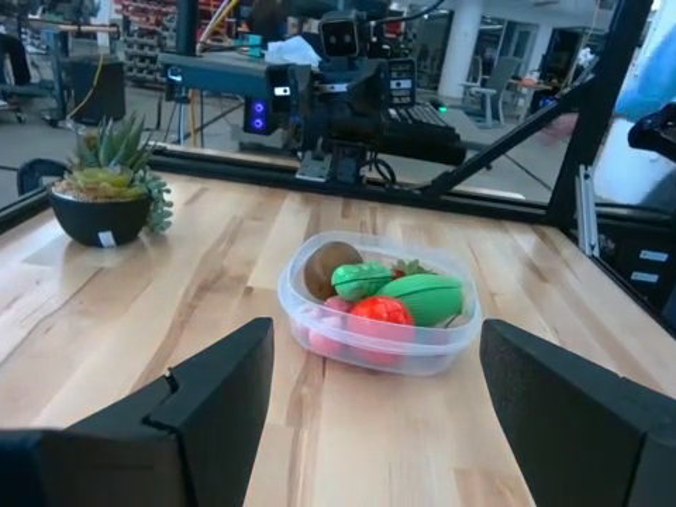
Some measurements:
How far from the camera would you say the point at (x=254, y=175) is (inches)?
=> 31.0
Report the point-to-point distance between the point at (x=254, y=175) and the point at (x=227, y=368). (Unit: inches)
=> 29.1
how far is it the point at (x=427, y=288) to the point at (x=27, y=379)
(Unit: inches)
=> 13.0
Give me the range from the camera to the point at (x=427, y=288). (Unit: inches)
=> 16.2
